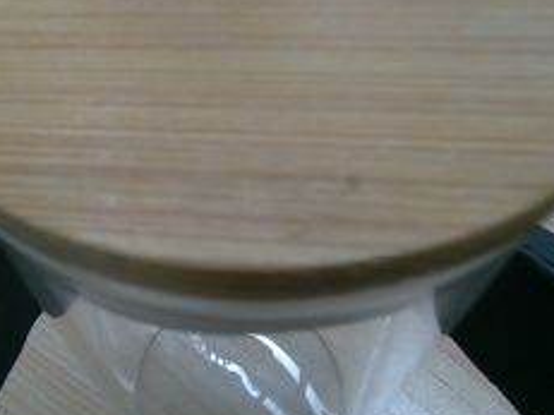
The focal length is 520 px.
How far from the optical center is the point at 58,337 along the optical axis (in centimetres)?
15.1

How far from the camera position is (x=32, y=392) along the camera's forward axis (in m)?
0.142

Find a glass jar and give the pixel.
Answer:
(224, 389)

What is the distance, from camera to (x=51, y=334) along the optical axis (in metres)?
0.151

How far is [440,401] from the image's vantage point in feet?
0.500

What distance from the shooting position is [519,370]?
82 millimetres

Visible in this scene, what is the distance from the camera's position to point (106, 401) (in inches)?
5.60

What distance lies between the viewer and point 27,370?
0.145 m

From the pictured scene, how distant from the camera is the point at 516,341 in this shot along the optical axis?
8.2 centimetres
